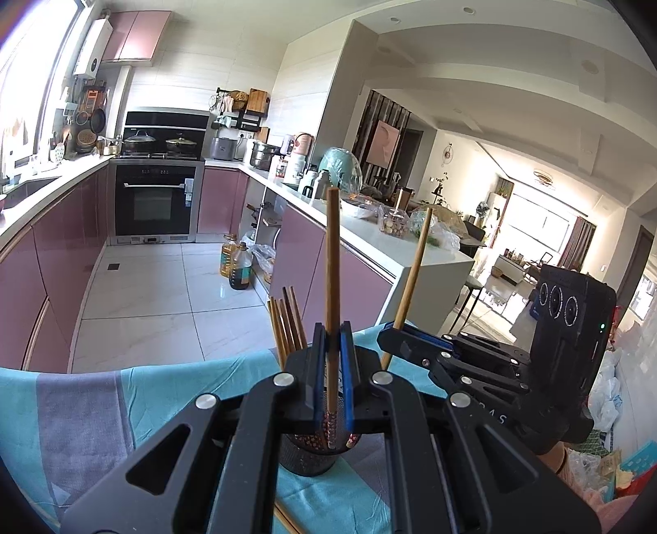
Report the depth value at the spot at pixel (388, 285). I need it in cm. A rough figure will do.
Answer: 81 cm
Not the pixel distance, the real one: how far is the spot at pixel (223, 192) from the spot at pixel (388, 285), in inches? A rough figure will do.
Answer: 76 in
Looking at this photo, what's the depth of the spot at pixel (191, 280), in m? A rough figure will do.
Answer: 1.71 m
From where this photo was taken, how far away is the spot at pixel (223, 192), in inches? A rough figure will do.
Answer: 84 in
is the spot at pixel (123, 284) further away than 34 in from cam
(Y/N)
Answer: Y
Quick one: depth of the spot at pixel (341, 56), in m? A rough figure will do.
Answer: 1.40 m
